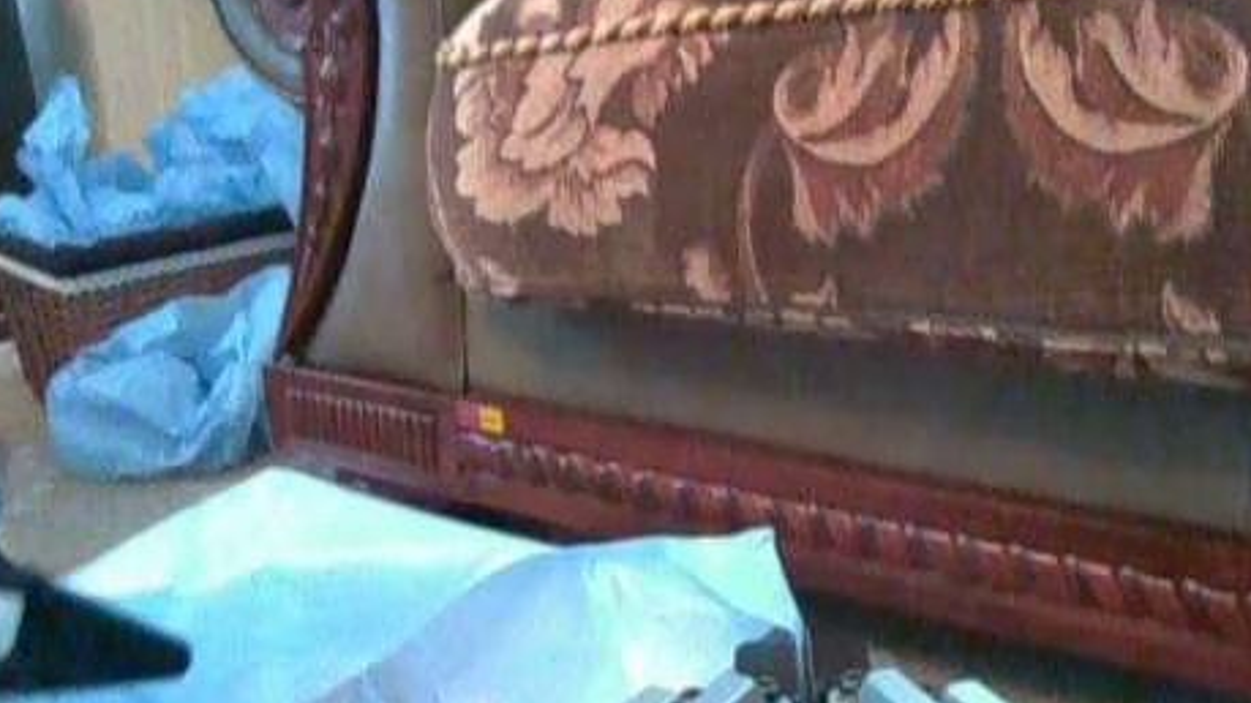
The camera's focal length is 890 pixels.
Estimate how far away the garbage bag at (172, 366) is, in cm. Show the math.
Actual span ≈ 21.2 cm
Edges: (153, 310), (209, 470)
Span in the image = √((209 − 153)² + (470 − 310)²) = 170 px
Depth = focal length × actual span ÷ span in the image = 890 × 21.2 ÷ 170 = 111.0 cm
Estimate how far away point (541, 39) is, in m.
0.67
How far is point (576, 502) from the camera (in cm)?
82.2
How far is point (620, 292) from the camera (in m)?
0.68
